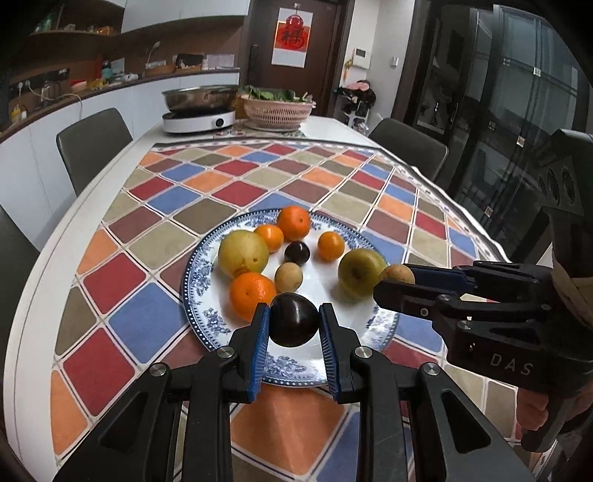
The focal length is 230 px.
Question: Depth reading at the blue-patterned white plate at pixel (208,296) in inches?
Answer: 7.5

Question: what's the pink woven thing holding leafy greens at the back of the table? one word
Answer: Basket

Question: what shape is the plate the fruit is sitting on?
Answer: Round, like a disc

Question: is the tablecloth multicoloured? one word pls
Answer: Yes

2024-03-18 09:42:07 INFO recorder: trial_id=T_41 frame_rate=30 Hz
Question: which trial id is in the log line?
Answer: The trial id is T_41.

